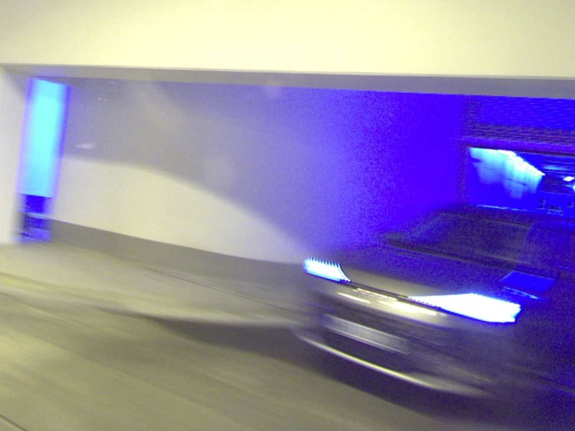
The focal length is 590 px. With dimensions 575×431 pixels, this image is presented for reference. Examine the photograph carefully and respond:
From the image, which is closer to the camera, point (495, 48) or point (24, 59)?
point (495, 48)

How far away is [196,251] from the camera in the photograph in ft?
26.0

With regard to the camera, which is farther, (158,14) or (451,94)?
(158,14)

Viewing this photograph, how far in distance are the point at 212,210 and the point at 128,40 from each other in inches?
99.0

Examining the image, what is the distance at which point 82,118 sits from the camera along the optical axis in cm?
879

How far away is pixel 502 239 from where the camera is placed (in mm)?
7211

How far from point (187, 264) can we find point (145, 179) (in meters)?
1.29

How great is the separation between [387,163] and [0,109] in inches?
211

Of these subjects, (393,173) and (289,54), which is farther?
(393,173)

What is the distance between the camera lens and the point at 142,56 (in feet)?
19.9

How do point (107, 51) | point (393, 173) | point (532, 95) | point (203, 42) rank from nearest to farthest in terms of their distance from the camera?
point (532, 95) < point (203, 42) < point (107, 51) < point (393, 173)

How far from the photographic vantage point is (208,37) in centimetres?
564

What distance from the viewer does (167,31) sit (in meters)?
5.91

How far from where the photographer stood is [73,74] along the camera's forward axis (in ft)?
23.7

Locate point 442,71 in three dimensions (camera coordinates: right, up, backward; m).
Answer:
(1.20, 1.08, -4.50)

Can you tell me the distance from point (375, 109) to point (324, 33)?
132 inches

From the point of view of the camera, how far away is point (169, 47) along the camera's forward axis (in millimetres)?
5903

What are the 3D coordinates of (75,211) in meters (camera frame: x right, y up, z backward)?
(-3.20, 0.06, -8.85)

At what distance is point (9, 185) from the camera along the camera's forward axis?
7943 mm

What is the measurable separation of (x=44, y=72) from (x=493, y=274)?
19.2ft

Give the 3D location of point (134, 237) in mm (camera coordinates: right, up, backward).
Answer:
(-2135, -287, -8207)

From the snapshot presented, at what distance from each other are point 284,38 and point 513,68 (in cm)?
201

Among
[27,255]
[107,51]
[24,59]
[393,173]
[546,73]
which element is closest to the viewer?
[546,73]
